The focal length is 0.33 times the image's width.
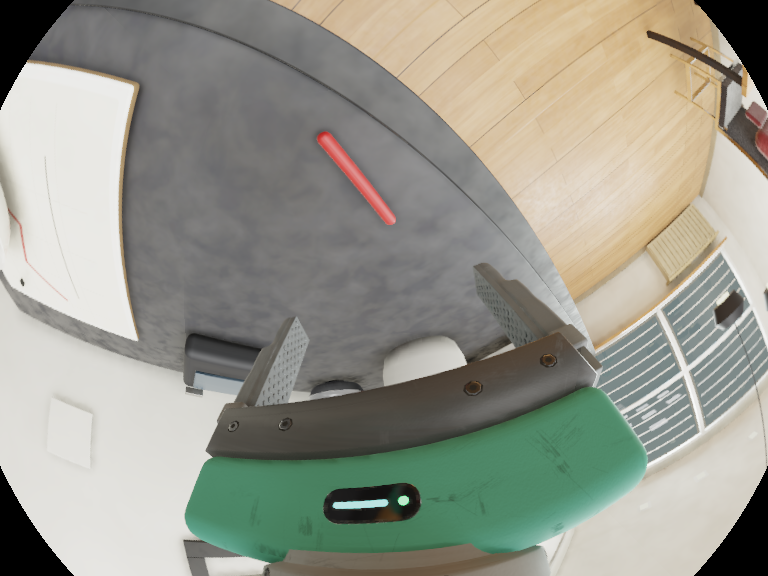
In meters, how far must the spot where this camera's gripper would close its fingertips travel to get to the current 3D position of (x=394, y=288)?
0.245

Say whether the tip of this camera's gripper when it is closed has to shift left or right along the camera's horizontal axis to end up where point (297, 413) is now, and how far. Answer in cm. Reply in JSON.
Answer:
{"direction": "left", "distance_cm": 2.5}

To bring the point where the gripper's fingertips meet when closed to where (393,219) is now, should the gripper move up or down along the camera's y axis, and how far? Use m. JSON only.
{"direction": "up", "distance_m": 0.085}

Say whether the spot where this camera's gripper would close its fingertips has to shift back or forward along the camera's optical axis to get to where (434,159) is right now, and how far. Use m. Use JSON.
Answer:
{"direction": "forward", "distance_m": 0.071}

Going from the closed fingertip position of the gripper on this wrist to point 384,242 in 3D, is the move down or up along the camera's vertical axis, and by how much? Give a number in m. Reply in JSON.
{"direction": "up", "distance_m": 0.067}

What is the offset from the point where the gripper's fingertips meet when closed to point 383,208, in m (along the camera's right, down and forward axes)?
(-0.002, -0.093, 0.104)

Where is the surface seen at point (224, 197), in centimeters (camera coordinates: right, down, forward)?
(-16.2, -9.2, 21.3)

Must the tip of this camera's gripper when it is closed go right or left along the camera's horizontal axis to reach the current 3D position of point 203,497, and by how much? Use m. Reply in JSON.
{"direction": "left", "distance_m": 0.047}

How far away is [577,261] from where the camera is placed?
2229 millimetres

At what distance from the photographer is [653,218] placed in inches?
71.45

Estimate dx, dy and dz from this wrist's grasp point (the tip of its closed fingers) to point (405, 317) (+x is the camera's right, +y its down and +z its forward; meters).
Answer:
(0.040, 0.045, 0.329)

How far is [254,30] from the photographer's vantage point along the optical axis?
9.7 cm

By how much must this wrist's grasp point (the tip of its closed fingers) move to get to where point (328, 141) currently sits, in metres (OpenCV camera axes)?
(-0.048, -0.133, 0.034)

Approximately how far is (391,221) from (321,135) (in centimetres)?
12.1

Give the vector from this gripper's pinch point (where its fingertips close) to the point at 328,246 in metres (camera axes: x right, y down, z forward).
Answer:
(-0.068, -0.061, 0.148)

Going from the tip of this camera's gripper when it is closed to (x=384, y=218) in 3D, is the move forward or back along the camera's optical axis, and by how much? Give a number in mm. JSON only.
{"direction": "forward", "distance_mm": 115}

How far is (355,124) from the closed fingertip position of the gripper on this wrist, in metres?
0.158

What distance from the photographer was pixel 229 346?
0.427m
